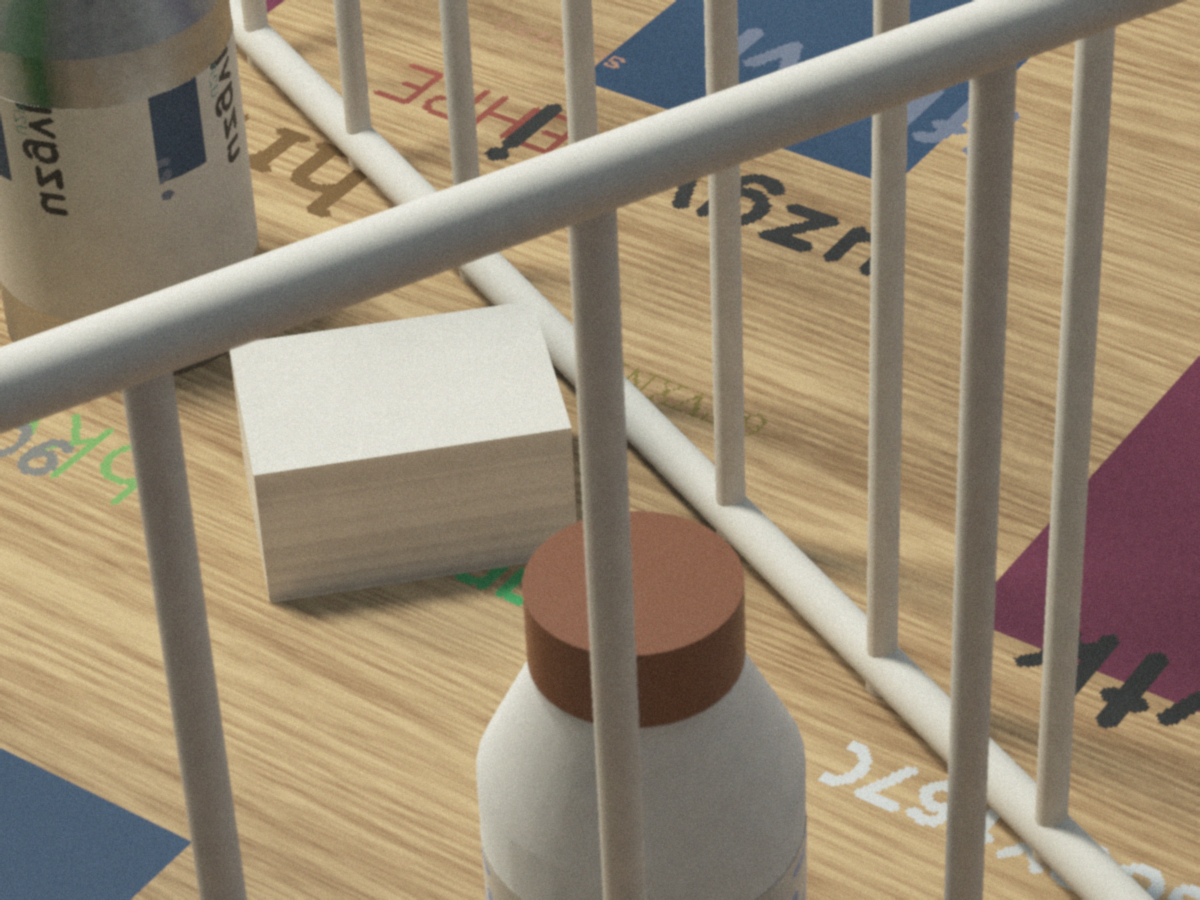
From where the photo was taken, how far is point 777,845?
48.8cm

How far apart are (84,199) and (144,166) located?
13 millimetres

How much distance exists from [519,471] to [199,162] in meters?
0.09

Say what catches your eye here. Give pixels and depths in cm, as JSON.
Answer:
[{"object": "bottle", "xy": [689, 735], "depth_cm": 47.6}]

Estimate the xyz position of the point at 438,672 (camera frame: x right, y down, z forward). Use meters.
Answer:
(-0.029, 0.039, 0.625)

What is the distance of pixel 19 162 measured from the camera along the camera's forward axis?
66.7 centimetres

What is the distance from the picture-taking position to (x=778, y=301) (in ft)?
2.33

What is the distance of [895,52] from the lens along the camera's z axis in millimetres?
396

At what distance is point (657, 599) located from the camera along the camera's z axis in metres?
0.47

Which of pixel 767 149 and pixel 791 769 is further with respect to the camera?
pixel 791 769

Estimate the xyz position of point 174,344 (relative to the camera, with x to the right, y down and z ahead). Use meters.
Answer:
(-0.043, -0.011, 0.362)

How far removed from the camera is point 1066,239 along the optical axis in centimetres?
50.7

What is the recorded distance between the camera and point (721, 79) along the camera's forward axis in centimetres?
58.7

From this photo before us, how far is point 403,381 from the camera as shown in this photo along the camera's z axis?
64.3cm

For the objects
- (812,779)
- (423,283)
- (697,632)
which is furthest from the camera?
(423,283)

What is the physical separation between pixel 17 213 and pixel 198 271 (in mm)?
36

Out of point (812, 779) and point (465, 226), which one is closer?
point (465, 226)

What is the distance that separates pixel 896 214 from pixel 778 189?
188mm
